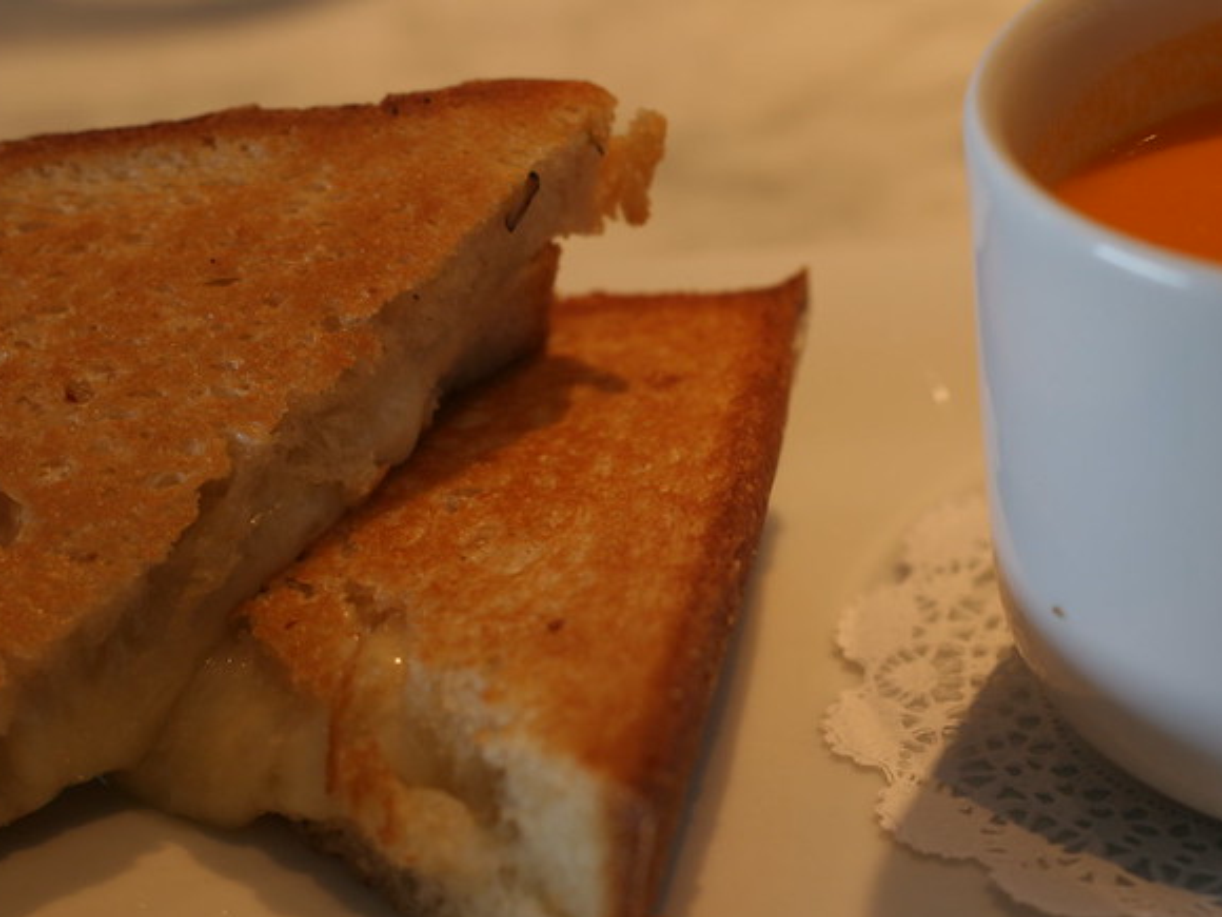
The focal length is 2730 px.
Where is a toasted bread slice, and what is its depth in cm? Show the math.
Location: (517, 650)
Opposite edges: (390, 890), (713, 296)
Size in pixels = √((713 − 390)² + (890 − 296)²) = 676 px
Real size ≈ 8.2 cm
Depth = focal length × real size ÷ size in pixels = 2730 × 8.2 ÷ 676 = 33.1 cm
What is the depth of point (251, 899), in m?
0.322
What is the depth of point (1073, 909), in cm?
31.0
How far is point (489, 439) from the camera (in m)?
0.375
